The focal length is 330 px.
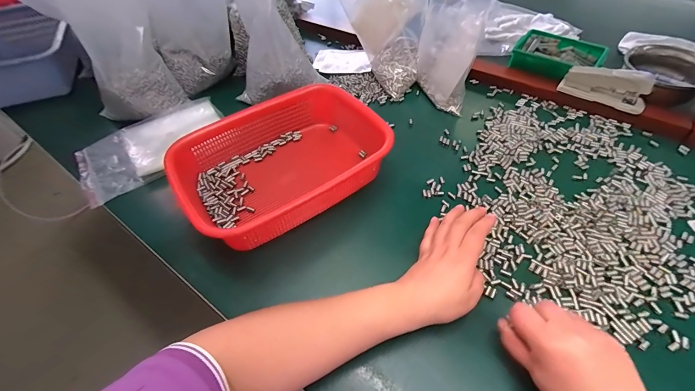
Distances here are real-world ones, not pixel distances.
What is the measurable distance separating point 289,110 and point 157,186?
0.866 feet

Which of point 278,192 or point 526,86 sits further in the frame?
point 526,86

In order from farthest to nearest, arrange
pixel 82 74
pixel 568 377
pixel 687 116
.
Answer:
pixel 82 74 > pixel 687 116 > pixel 568 377

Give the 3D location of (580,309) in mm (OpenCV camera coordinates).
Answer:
(257, 125, 359)

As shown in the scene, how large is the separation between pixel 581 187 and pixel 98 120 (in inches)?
51.10

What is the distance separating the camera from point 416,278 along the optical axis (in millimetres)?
346

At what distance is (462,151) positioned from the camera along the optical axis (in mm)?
528

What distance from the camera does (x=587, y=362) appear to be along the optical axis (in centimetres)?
26.2

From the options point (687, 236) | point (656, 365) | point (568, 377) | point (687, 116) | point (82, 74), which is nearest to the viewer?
point (568, 377)

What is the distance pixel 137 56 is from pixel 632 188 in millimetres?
811

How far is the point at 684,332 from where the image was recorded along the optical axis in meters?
0.338

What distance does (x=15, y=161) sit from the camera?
1848 mm

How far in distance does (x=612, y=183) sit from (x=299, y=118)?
19.27 inches

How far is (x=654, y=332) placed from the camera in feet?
1.116

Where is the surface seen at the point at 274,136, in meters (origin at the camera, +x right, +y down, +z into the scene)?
(-0.129, -0.104, 0.577)

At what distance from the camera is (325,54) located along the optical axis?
729mm

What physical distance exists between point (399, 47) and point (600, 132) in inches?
15.47

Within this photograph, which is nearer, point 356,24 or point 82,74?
point 356,24

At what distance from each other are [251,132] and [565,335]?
497 mm

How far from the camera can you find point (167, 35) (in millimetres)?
659

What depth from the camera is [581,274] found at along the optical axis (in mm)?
380

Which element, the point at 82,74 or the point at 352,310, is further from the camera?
the point at 82,74

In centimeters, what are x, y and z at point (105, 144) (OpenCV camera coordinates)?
(-45.7, -9.7, 61.6)
